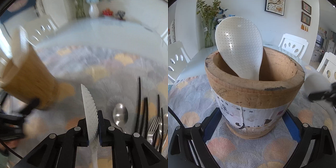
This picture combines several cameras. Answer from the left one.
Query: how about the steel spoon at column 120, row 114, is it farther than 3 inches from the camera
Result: yes
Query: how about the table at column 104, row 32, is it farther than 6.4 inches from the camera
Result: yes
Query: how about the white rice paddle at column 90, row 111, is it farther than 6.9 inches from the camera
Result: no
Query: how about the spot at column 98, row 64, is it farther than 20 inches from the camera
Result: no
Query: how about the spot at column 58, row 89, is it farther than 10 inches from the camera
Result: no
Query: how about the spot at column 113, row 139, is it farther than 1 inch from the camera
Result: yes
